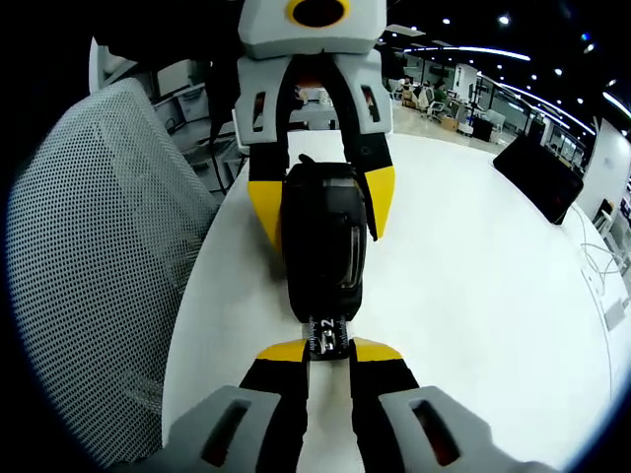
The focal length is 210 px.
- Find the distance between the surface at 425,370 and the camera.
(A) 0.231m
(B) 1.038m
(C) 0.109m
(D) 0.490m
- (C) 0.109m
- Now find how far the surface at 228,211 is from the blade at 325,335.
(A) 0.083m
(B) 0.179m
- (B) 0.179m
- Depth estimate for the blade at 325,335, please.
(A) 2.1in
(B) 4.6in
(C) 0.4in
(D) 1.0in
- (B) 4.6in
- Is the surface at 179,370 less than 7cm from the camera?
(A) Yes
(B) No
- (B) No
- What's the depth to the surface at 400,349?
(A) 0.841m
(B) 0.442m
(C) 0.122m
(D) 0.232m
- (C) 0.122m
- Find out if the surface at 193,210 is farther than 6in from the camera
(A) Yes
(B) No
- (A) Yes
